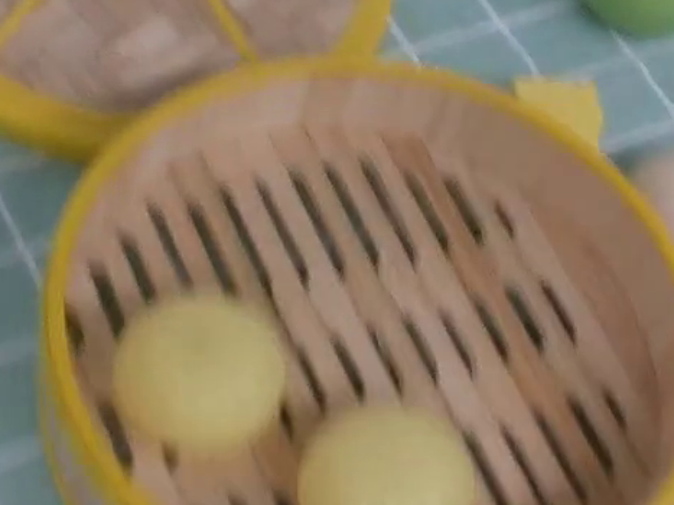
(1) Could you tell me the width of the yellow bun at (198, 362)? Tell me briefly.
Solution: Somewhere near 5.5 centimetres.
